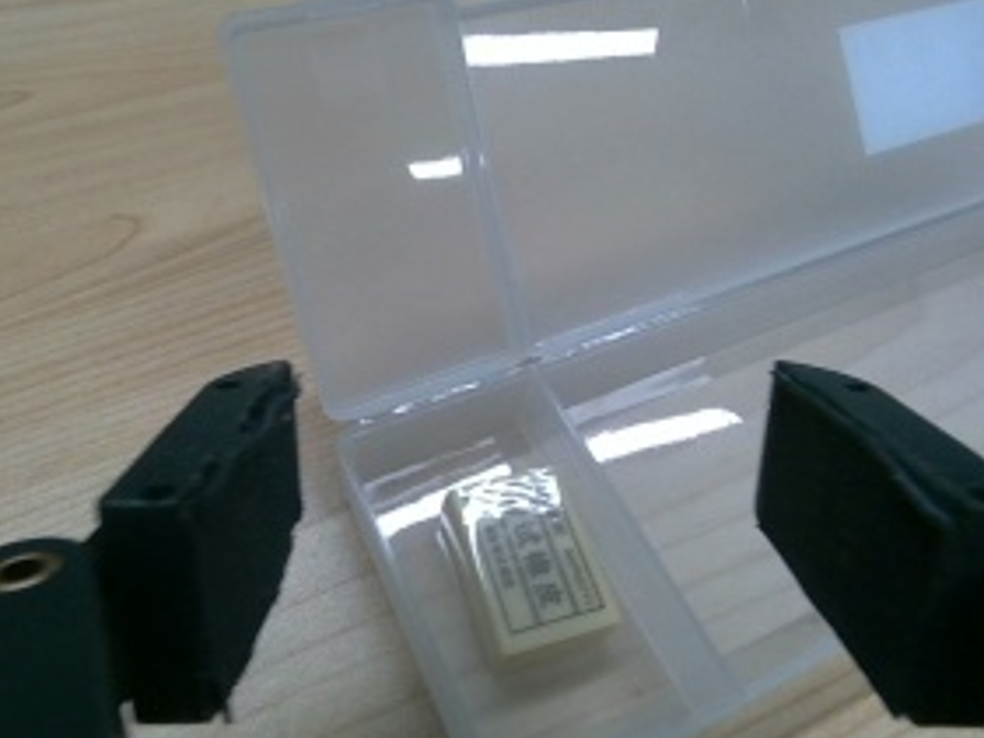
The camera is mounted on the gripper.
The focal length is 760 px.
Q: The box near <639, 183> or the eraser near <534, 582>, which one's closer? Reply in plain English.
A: Between the box near <639, 183> and the eraser near <534, 582>, the nearer to the camera turns out to be the eraser.
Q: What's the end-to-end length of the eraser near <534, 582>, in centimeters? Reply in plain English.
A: The overall length of the eraser near <534, 582> works out to 3.5 cm.
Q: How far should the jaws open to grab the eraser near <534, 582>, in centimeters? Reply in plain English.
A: The real-world width of the eraser near <534, 582> is close to 2.5 cm.
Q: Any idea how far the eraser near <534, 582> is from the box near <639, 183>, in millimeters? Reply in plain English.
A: The distance from the eraser near <534, 582> to the box near <639, 183> is 86 mm.
